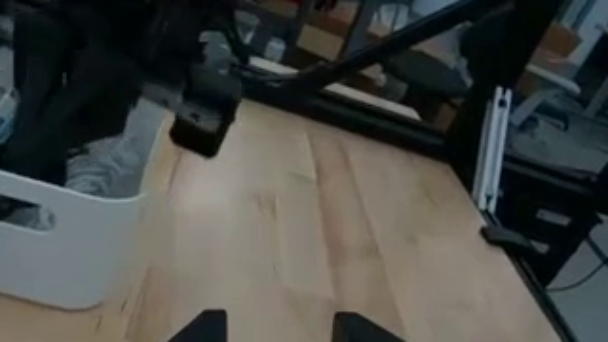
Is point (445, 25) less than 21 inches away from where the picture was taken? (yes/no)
no
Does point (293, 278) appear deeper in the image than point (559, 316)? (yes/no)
no
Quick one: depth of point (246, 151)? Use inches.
approximately 23.4 inches
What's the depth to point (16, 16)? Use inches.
approximately 11.6 inches
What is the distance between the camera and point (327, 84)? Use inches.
approximately 29.4 inches
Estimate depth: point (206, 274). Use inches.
approximately 15.7 inches
